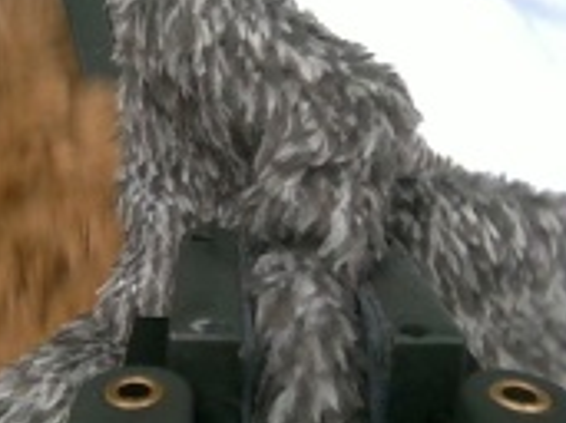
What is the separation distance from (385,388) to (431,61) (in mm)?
286

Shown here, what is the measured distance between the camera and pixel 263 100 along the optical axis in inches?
3.92

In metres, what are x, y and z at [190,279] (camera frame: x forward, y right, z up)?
(0.084, -0.011, -0.008)

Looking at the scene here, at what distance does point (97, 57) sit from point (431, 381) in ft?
0.390

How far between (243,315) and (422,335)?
0.019 meters

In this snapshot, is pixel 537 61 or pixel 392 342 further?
pixel 537 61

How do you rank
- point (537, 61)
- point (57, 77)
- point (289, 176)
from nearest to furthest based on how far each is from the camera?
1. point (289, 176)
2. point (57, 77)
3. point (537, 61)

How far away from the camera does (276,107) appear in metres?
0.098

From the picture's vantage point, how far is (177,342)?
0.238ft

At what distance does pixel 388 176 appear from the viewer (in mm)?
97

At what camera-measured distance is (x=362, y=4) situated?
35.8 cm

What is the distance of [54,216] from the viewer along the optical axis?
6.03 inches

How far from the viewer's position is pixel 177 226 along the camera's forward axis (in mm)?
109

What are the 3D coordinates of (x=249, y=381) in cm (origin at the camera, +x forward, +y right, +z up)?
(7.8, -0.4, -1.9)

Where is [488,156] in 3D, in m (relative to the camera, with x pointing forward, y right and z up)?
(0.312, 0.085, 0.023)

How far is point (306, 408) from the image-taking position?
0.078 m

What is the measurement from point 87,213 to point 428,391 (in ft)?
0.324

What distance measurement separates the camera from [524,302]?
107 mm

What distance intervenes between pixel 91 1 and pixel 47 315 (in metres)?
0.071

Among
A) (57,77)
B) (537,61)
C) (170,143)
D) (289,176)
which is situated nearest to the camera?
(289,176)

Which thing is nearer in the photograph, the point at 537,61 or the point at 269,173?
the point at 269,173

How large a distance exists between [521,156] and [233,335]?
0.871 feet

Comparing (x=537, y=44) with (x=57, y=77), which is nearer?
(x=57, y=77)
